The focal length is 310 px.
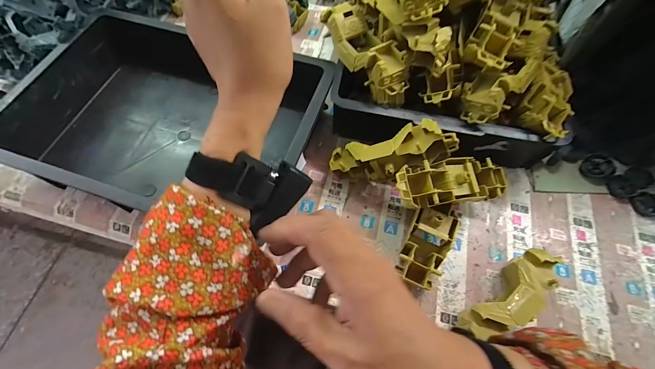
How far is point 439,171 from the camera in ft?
1.350

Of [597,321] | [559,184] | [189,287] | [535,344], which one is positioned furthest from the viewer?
[559,184]

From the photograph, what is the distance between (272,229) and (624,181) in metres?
0.559

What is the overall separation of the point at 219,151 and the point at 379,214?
308mm

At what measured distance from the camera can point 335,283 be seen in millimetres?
194

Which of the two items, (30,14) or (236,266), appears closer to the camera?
(236,266)

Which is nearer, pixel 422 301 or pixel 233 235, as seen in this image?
pixel 233 235

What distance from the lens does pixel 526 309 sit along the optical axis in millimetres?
380

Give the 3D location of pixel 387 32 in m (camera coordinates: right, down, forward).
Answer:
(0.082, -0.207, 0.431)

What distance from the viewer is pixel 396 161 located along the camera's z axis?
43.3 cm

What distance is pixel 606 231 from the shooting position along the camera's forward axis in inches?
18.04

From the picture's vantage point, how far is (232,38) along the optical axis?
0.206m

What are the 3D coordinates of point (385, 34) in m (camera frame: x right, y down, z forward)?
(0.080, -0.206, 0.431)

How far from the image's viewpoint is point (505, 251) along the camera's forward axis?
0.454 meters

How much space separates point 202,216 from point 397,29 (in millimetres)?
361

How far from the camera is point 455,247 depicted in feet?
1.511

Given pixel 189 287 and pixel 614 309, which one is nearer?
pixel 189 287

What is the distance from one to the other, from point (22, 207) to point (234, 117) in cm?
49.7

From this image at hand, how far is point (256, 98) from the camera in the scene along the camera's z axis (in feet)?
0.723

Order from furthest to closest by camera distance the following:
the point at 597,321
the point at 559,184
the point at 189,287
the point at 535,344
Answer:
the point at 559,184
the point at 597,321
the point at 535,344
the point at 189,287

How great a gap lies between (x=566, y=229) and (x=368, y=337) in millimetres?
431

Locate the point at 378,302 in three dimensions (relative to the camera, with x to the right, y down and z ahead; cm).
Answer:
(3.1, 7.3, 19.5)

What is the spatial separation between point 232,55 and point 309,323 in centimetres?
18.2
